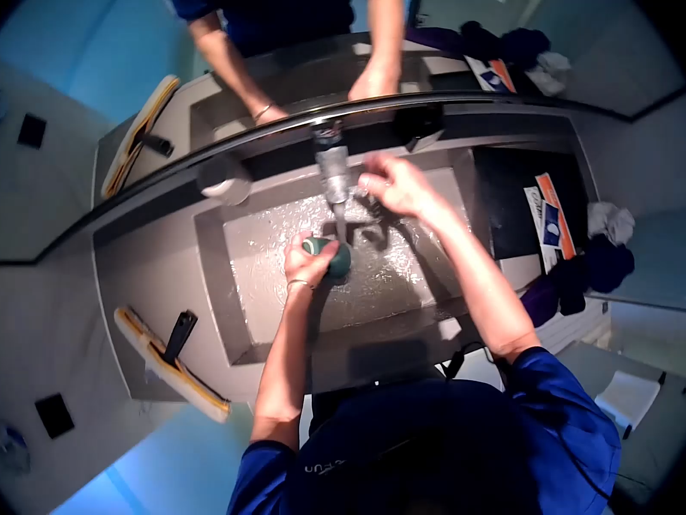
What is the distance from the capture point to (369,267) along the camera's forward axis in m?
0.608

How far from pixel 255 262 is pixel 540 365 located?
59.6 cm

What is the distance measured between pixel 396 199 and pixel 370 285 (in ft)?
1.021

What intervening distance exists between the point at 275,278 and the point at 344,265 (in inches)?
7.36

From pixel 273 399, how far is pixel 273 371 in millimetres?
43

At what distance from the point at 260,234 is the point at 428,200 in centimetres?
42.5

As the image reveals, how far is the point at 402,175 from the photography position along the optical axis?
0.320 m

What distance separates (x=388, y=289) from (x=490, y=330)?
31.8cm

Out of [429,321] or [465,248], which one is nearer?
[465,248]

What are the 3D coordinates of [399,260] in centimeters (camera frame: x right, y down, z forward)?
(13.2, 0.7, 60.4)

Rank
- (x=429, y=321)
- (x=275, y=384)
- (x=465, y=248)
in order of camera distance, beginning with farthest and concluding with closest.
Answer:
(x=429, y=321) > (x=275, y=384) > (x=465, y=248)

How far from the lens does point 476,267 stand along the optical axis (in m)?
0.297

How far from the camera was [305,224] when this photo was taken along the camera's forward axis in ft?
1.985

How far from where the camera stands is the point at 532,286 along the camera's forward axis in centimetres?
46.8

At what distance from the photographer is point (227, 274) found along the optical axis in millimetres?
557

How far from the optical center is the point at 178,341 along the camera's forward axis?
1.396 ft

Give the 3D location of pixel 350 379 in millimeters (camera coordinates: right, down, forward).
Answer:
(16, 232, 464)

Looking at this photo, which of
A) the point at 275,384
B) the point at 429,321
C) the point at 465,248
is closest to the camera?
the point at 465,248

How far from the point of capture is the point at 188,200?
580 millimetres

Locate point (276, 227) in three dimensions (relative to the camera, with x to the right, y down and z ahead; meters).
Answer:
(-0.158, -0.072, 0.606)

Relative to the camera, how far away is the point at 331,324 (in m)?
0.594

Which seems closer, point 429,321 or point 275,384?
point 275,384
